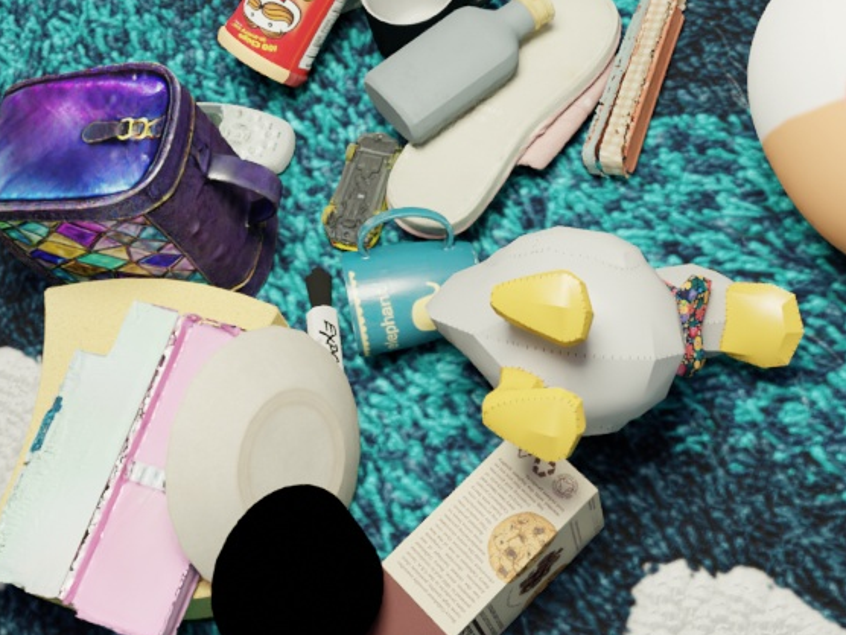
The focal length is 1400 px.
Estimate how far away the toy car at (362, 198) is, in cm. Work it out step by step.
Opposite edges: (383, 133), (339, 250)
Real span ≈ 10.5 cm
Span in pixels = √((383 − 339)² + (250 − 133)²) = 125 px
Distance = focal length × real span / span in pixels = 1400 × 10.5 / 125 = 117.6 cm
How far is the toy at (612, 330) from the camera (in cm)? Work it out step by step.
Opposite edges: (483, 423), (790, 291)
Real span ≈ 23.3 cm
Span in pixels = √((790 − 483)² + (423 − 291)²) = 334 px
Distance = focal length × real span / span in pixels = 1400 × 23.3 / 334 = 97.7 cm
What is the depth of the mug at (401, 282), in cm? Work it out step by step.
Opposite edges: (407, 207), (407, 348)
Real span ≈ 10.9 cm
Span in pixels = 348 − 207 = 141 px
Distance = focal length × real span / span in pixels = 1400 × 10.9 / 141 = 108.2 cm
